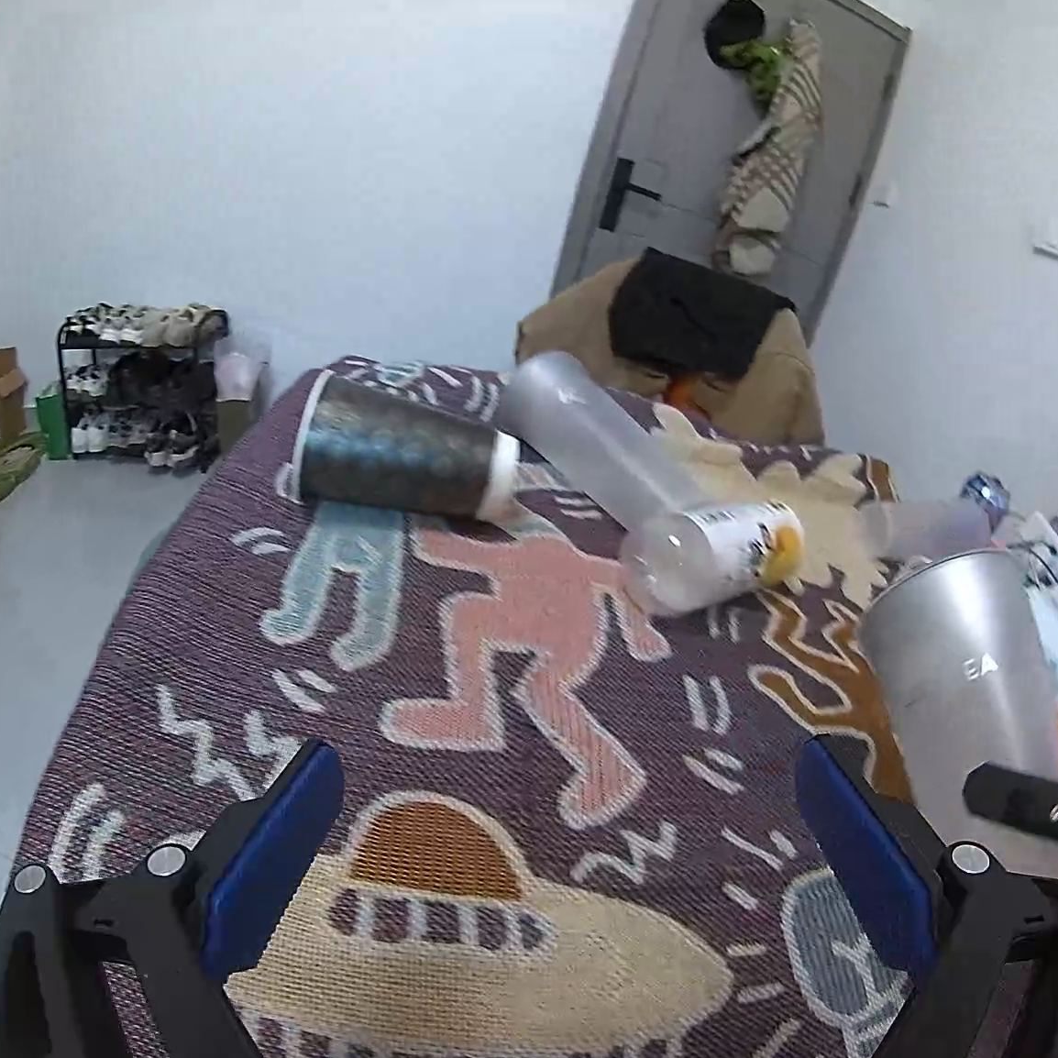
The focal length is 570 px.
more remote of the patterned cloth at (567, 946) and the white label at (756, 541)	The white label
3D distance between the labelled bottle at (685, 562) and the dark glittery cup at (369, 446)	19.9 cm
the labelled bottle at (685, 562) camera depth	32.4 cm
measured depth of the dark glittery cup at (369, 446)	31.6 cm
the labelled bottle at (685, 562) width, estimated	6.0 cm
